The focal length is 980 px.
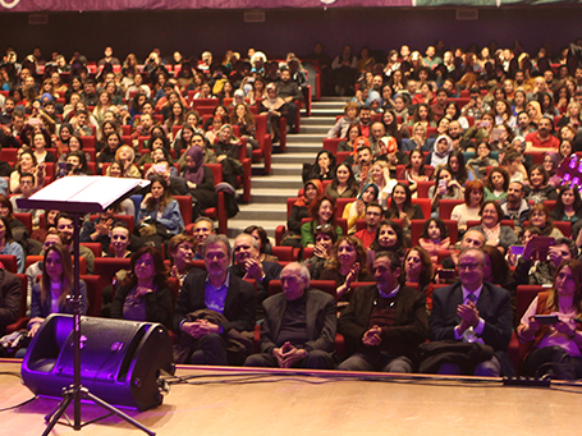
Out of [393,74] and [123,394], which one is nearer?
[123,394]

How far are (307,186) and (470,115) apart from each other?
3696 mm

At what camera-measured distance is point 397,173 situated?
332 inches

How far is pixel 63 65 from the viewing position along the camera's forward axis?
14365mm

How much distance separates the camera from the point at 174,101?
10877 millimetres

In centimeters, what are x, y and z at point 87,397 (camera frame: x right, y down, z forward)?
(-80, 70, 381)

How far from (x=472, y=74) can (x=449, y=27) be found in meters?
2.78

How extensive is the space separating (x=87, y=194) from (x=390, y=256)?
6.59ft

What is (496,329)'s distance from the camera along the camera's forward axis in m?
4.88

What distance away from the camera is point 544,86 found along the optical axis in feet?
39.9

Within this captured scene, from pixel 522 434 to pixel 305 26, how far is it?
43.0 ft

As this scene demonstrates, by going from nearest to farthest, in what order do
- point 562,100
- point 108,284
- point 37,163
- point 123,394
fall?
point 123,394
point 108,284
point 37,163
point 562,100

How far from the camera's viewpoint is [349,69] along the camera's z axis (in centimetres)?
1498

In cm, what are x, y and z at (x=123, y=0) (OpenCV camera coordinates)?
(-240, -312, 1374)

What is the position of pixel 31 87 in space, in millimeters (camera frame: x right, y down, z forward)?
(-3491, -1752, 12870)

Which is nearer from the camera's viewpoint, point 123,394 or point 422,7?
point 123,394

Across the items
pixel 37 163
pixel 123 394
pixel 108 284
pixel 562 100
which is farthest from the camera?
pixel 562 100

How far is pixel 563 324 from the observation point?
15.6 ft

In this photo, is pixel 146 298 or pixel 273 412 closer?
pixel 273 412

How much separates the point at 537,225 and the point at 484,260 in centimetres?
185

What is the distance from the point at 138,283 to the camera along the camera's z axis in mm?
5234

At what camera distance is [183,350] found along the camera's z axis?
16.4ft

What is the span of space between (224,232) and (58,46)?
30.3 ft
